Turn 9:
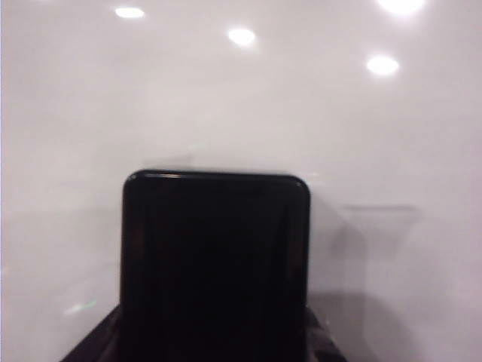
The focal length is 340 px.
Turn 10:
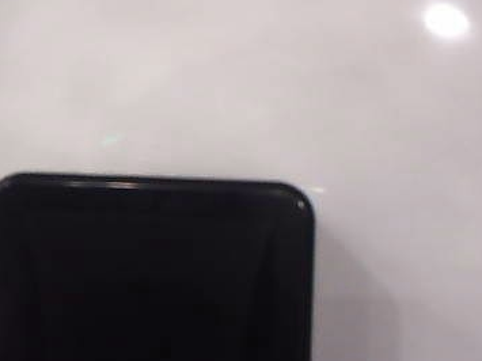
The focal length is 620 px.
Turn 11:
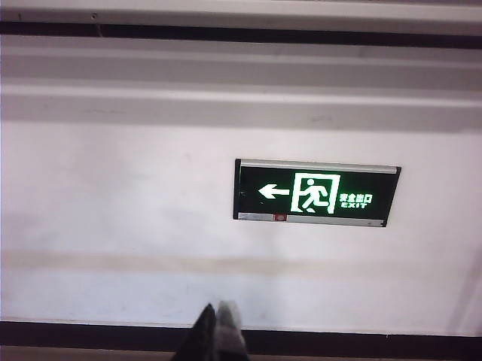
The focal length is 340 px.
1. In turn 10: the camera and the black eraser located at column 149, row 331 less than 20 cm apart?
yes
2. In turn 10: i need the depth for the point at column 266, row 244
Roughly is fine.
approx. 10 cm
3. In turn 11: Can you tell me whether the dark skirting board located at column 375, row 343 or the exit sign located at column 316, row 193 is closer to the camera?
the exit sign
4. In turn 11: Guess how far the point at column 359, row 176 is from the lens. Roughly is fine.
approx. 81 cm
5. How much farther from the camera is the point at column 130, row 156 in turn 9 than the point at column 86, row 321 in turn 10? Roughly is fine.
3 cm
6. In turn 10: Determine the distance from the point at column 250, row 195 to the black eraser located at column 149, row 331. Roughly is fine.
approx. 3 cm
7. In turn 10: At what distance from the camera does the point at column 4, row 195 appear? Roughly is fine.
approx. 9 cm
